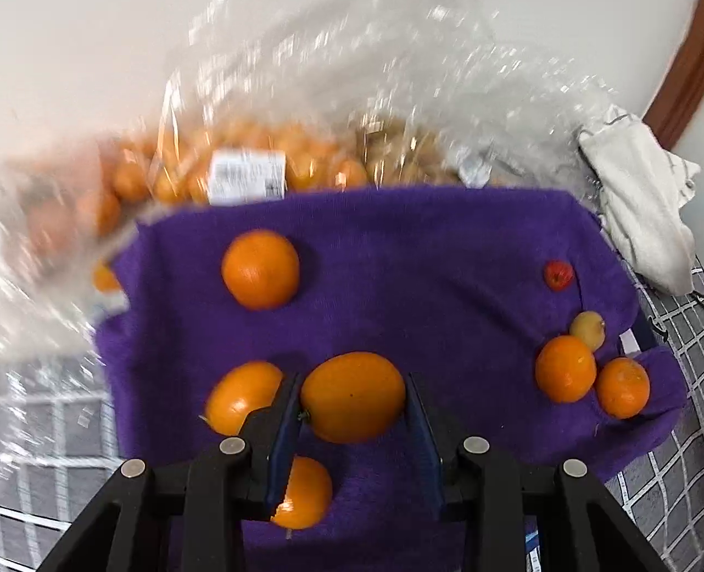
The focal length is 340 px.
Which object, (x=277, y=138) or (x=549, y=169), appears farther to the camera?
(x=549, y=169)

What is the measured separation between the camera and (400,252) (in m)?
0.220

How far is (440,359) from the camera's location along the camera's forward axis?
181 mm

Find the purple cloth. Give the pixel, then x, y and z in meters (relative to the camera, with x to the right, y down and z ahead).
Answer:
(442, 244), at (0.063, -0.029, 0.227)

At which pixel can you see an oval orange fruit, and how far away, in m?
[354, 395], 0.107 m

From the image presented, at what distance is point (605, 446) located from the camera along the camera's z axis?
14.9 centimetres

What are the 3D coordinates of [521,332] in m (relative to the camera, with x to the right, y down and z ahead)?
(0.109, 0.029, 0.194)

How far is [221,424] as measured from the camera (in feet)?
0.429

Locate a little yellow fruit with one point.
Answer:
[588,329]

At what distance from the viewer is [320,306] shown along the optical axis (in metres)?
0.192

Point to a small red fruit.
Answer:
(559, 276)

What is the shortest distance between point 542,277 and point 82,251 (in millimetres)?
322

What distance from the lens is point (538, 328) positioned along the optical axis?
0.649 feet

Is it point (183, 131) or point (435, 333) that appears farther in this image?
point (183, 131)

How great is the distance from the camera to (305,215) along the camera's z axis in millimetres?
198

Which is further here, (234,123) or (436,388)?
(234,123)

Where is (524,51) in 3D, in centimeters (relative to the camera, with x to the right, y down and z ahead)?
(16.4, -22.5, 23.2)

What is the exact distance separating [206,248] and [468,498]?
0.177 metres

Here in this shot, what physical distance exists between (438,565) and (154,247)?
0.732ft

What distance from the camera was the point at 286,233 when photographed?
19.8cm

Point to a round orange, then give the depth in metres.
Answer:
(258, 268), 0.165 metres

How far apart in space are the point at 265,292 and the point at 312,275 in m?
0.041
